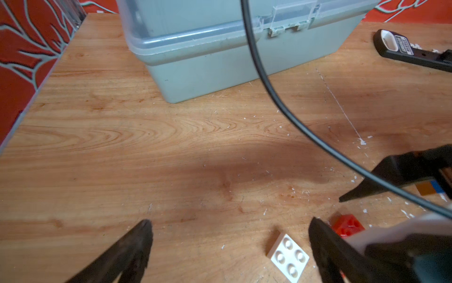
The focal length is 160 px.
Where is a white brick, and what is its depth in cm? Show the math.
Location: (288, 257)
Opposite edges: (278, 268), (300, 247)
Size in the image = sqrt((300 - 278)**2 + (268 - 247)**2) = 30 px
Actual size ~ 3.3 cm
Distance from the camera = focal length * actual size / size in the image = 160 * 3.3 / 30 = 17.6 cm
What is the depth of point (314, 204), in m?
0.222
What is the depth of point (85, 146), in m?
0.241
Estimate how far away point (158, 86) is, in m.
0.238
